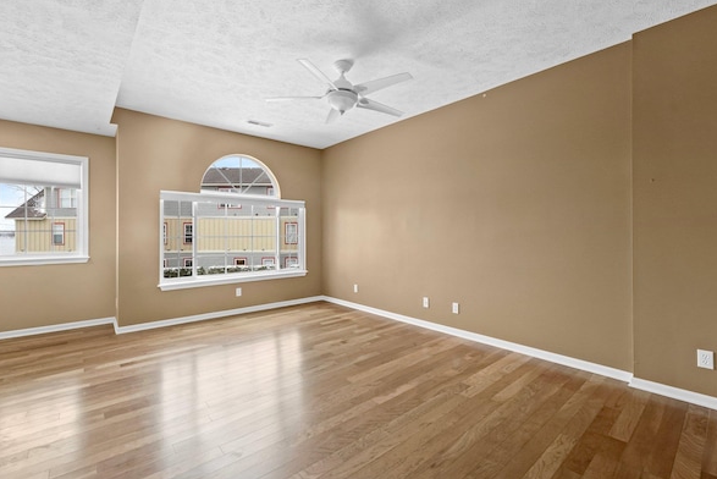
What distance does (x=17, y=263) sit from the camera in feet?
13.3

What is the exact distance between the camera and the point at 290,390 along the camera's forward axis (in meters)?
2.62

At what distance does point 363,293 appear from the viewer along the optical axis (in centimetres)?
532

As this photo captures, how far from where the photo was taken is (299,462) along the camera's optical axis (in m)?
1.78

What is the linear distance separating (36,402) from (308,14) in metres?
3.52

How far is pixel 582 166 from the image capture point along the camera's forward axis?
3.02 m

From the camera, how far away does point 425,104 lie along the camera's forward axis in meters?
4.12

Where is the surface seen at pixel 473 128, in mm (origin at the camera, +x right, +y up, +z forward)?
(1353, 1299, 3867)

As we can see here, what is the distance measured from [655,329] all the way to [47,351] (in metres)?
5.80

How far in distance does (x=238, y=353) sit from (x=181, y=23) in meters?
2.97

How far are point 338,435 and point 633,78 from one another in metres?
3.54

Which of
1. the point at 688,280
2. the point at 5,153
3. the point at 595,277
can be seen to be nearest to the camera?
the point at 688,280

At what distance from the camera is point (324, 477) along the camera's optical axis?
1.67 meters

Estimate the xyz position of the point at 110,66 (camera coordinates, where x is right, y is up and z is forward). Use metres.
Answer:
(-2.08, 1.45, 2.76)

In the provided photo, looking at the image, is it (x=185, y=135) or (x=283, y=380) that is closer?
(x=283, y=380)

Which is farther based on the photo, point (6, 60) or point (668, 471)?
point (6, 60)

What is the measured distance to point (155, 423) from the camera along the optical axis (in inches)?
84.9

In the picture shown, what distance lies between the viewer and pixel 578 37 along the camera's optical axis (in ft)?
8.96

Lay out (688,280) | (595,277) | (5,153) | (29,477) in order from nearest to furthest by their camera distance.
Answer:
(29,477)
(688,280)
(595,277)
(5,153)

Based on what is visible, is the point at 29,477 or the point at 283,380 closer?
the point at 29,477

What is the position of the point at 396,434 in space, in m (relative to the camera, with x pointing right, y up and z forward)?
(0.24, -1.23, 2.04)

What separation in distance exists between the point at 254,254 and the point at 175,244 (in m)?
1.21

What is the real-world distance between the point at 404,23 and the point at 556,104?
173 centimetres
